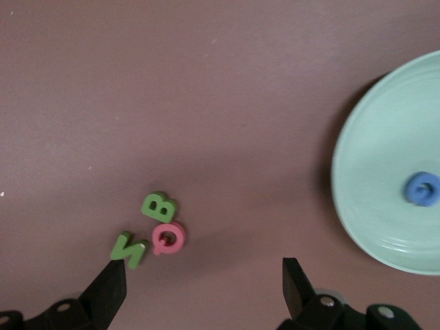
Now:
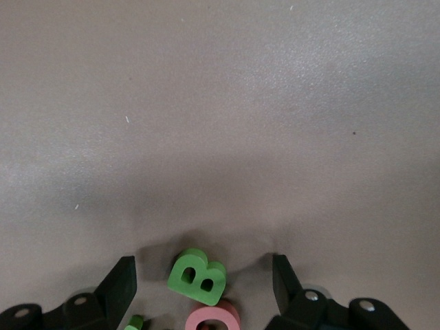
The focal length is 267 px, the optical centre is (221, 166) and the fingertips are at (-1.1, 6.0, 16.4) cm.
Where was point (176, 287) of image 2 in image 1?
[146, 212]
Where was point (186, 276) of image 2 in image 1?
[152, 206]
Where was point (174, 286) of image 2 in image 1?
[145, 212]
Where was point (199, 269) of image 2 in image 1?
[159, 202]
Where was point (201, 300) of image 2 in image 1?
[160, 219]
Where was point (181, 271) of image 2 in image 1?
[149, 203]
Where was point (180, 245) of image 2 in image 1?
[149, 189]
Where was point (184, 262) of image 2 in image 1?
[150, 198]
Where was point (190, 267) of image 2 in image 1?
[154, 200]
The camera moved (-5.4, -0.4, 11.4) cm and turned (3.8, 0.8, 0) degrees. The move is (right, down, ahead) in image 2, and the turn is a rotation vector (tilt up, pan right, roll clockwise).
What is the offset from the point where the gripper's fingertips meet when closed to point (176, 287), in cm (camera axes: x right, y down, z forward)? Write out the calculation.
In image 1: (146, 212)
Lens distortion: small
Without the rotation = (146, 212) rotated by (-3.8, -0.8, 0) degrees = (141, 231)
Disparity in y = 231 - 287 = -56 px
Pixels from centre = 231 - 166 = 65 px
Depth = (focal length * move down - pixels from centre * move ahead) / disparity = (267 * (-0.4) - 65 * 11.4) / (-56) = (-106.8 - 741) / (-56) = -847.8 / (-56) = 15.1 cm
Right of the camera = (x - centre x) * depth / focal length = (176 - 221) * 15.1 / 267 = -2.5 cm
Down from the camera = (y - centre y) * depth / focal length = (287 - 166) * 15.1 / 267 = 6.8 cm
From the fingertips = (right, down, depth) - fingertips = (-2.5, 6.8, 15.1) - (-1.1, 6.0, 16.4) = (-1.4, 0.8, -1.3) cm
Between the fingers? yes
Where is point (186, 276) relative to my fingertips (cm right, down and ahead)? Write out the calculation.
In image 1: (152, 206)
Lens distortion: small
Without the rotation = (152, 206) rotated by (-3.8, -0.8, 0) degrees = (147, 225)
Disparity in y = 225 - 276 = -51 px
Pixels from centre = 225 - 166 = 59 px
Depth = (focal length * move down - pixels from centre * move ahead) / disparity = (267 * (-0.4) - 59 * 11.4) / (-51) = (-106.8 - 672.6) / (-51) = -779.4 / (-51) = 15.3 cm
Right of the camera = (x - centre x) * depth / focal length = (186 - 221) * 15.3 / 267 = -2.0 cm
Down from the camera = (y - centre y) * depth / focal length = (276 - 166) * 15.3 / 267 = 6.3 cm
From the fingertips = (right, down, depth) - fingertips = (-2.0, 6.3, 15.3) - (-1.1, 6.0, 16.4) = (-0.9, 0.3, -1.1) cm
Between the fingers? yes
